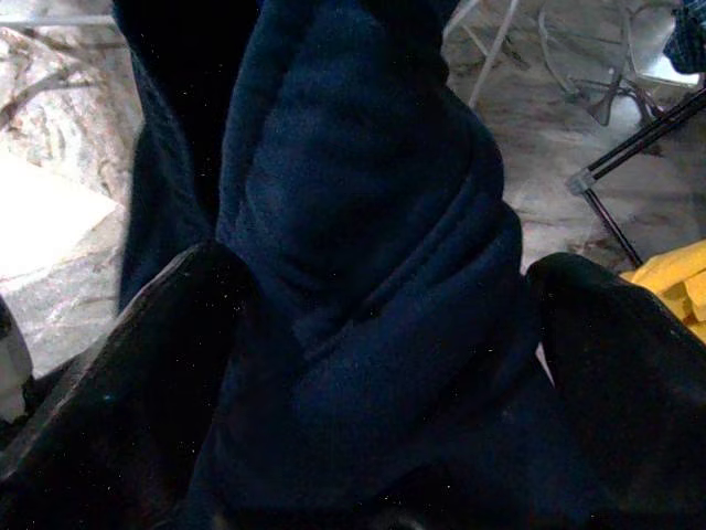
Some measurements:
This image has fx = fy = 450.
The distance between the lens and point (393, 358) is 0.085 metres.
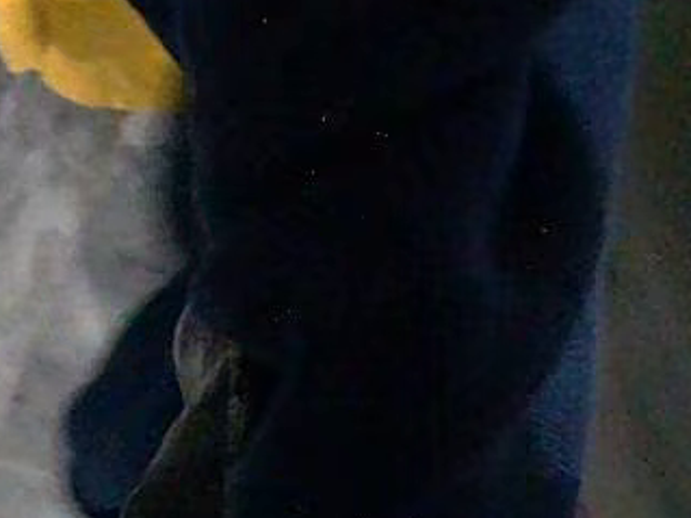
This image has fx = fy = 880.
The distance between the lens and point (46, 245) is 0.845 metres.
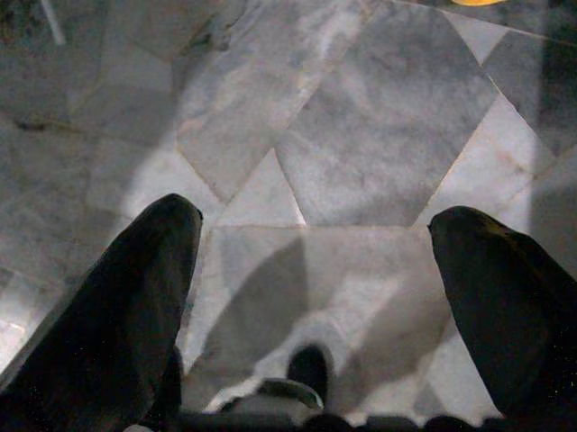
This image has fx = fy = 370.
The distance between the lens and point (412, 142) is 0.666 metres.
